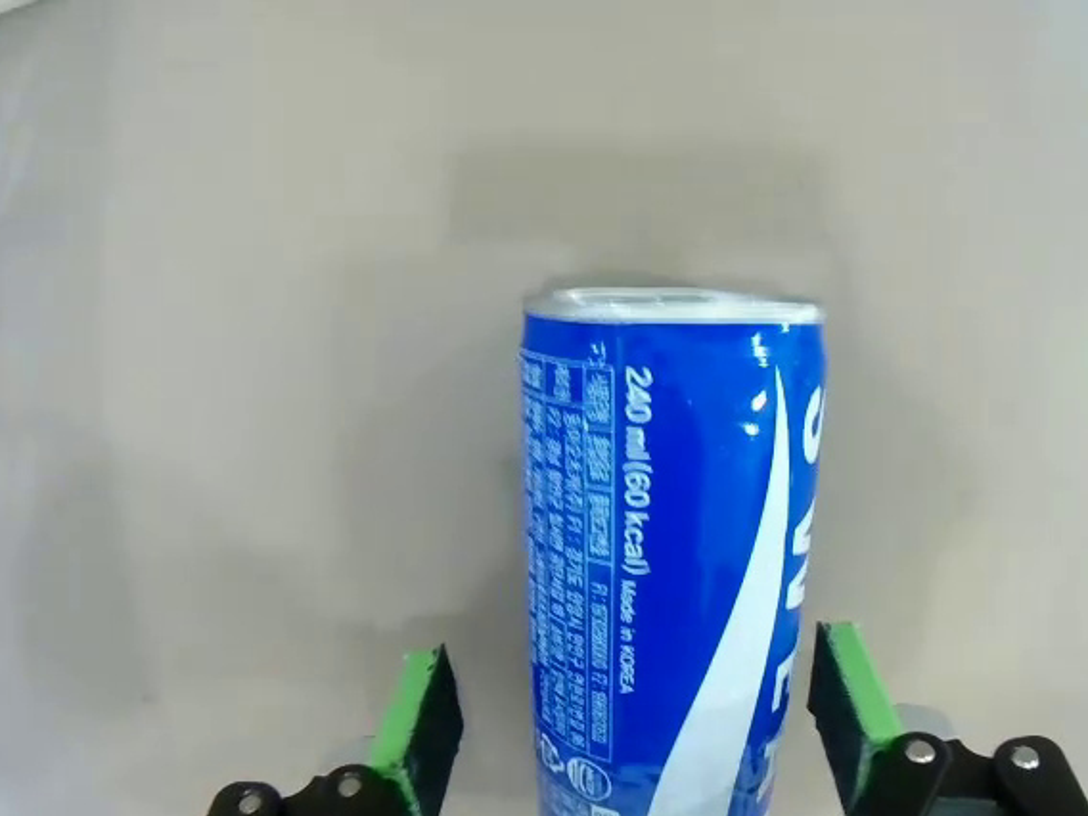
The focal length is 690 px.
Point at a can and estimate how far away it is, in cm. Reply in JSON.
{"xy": [673, 401], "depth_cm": 9.5}
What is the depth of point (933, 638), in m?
0.17
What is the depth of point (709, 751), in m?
0.11
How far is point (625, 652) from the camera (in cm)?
10.7
